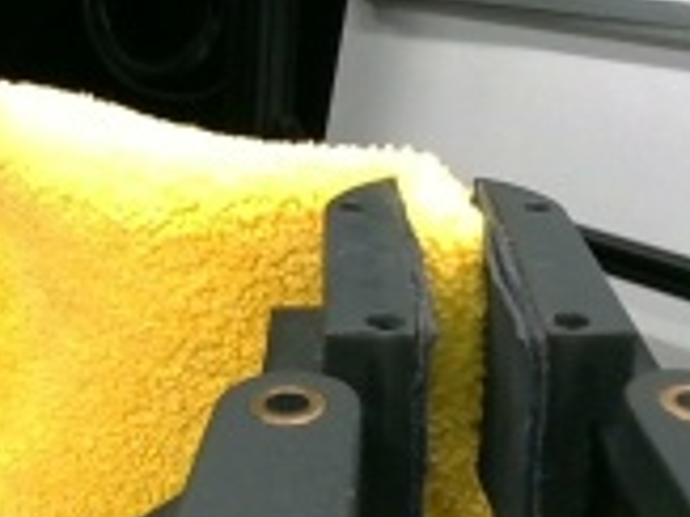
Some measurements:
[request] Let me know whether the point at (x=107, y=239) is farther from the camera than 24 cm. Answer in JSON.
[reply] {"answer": false}
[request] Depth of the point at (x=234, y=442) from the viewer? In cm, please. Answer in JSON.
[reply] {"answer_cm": 6.5}
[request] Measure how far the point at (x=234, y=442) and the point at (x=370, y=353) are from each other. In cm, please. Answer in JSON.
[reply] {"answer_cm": 1.6}
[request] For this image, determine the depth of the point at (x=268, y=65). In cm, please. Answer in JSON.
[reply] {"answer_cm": 133.6}
